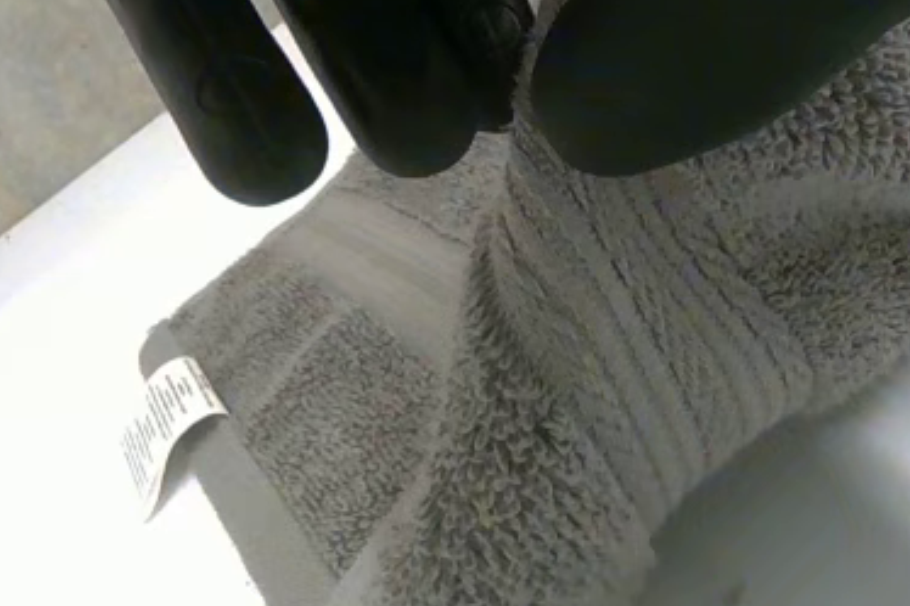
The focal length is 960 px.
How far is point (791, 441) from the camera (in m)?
0.185
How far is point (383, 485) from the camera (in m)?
0.237
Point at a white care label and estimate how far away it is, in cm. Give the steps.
Pixel: (181, 397)
Edges: (130, 474), (203, 373)
Size in pixels = √((203 - 130)² + (474 - 373)²) = 125 px
Actual size ≈ 4.1 cm
Depth = focal length · actual size / size in pixels = 960 · 4.1 / 125 = 31.5 cm
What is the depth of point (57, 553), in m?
0.312
